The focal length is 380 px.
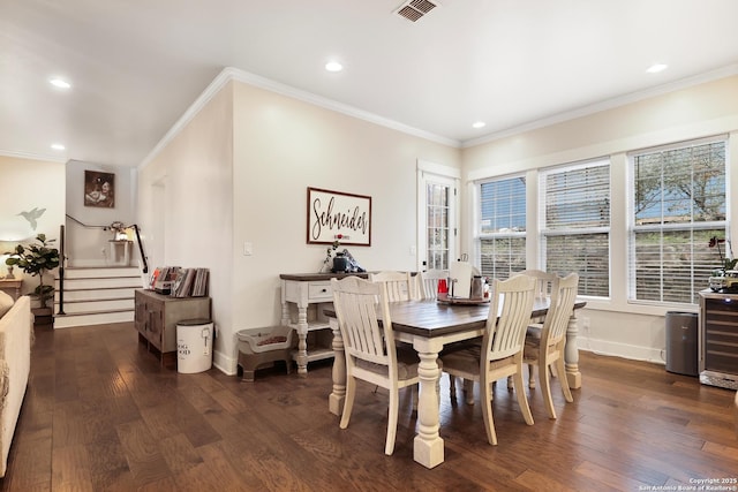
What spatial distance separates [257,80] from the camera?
12.0 ft

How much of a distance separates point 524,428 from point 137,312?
4.47 meters

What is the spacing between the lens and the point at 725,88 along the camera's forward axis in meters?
3.55

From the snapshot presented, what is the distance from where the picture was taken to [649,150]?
157 inches

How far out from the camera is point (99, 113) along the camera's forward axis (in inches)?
181

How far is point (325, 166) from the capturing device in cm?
421

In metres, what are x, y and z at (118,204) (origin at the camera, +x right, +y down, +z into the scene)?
(-5.37, -0.89, 8.13)

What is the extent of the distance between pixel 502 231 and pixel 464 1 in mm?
3339

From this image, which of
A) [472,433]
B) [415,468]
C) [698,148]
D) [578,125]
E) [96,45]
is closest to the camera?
[415,468]

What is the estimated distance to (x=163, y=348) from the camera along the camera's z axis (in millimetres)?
3645

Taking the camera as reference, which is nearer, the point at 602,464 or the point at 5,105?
the point at 602,464

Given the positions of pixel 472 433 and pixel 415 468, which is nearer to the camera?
pixel 415 468

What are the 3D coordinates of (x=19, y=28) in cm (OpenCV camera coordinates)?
(-262, -163, 284)

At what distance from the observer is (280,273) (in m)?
3.82

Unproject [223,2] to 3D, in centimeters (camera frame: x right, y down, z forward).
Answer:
(-99, -165, 258)

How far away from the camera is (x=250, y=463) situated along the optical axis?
201 cm

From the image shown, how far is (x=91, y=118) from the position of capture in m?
4.74

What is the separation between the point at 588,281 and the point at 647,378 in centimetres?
133

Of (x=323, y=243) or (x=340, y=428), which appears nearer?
(x=340, y=428)

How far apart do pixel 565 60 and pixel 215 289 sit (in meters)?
3.94

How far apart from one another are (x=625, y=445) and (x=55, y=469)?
3.11 m

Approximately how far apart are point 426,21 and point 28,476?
3.62m

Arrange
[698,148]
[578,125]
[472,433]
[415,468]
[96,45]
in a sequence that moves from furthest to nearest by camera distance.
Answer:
[578,125] > [698,148] > [96,45] > [472,433] > [415,468]
